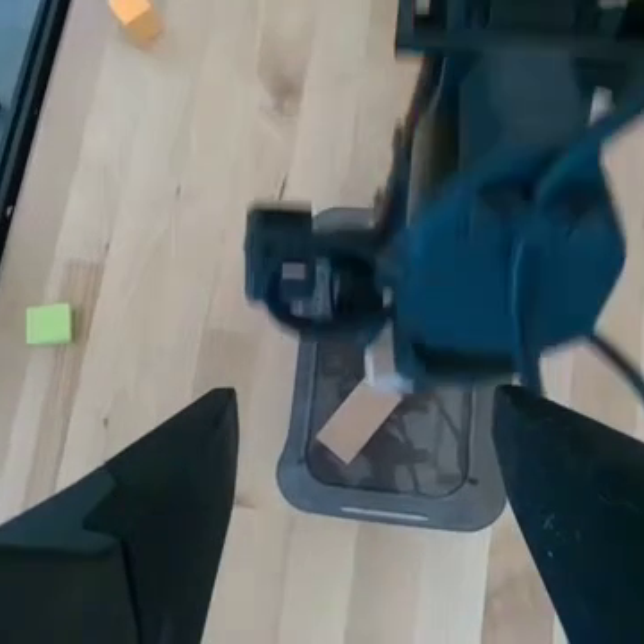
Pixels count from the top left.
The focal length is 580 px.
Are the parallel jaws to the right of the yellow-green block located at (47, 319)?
Yes
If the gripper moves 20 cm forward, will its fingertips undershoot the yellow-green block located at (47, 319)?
Yes
